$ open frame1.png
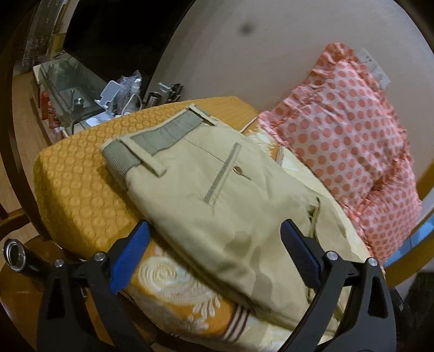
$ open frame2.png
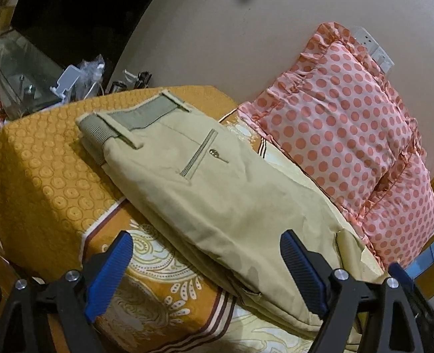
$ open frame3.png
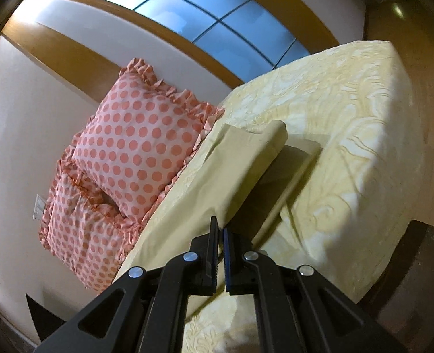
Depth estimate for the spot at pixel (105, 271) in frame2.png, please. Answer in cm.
7.0 cm
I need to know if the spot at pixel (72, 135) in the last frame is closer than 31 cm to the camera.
No
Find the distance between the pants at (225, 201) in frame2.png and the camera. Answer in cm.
16.3 cm
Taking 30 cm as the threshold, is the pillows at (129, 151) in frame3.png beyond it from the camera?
Yes
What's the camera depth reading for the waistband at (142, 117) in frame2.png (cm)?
19.7 cm
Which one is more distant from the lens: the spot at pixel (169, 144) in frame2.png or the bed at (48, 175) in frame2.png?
The spot at pixel (169, 144) in frame2.png
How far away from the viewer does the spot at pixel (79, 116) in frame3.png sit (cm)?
52.6 cm
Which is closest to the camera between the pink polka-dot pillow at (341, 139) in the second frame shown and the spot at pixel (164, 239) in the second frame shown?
The spot at pixel (164, 239) in the second frame shown
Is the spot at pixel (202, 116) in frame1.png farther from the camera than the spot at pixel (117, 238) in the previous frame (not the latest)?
Yes
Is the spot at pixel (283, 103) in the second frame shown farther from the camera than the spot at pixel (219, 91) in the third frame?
No
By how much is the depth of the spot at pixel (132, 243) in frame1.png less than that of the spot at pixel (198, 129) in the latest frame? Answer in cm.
38.9 cm
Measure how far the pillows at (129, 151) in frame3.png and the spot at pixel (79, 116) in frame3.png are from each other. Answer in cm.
37.4 cm
